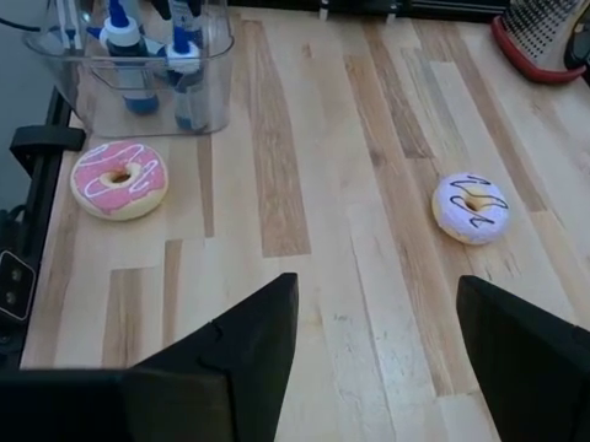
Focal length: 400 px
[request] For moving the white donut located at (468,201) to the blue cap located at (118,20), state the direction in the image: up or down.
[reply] up
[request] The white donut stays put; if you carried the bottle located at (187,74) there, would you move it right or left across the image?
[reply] right
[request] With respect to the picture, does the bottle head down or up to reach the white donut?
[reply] down
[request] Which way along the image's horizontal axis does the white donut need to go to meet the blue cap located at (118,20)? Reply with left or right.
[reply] left
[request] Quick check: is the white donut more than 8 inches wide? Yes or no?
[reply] no
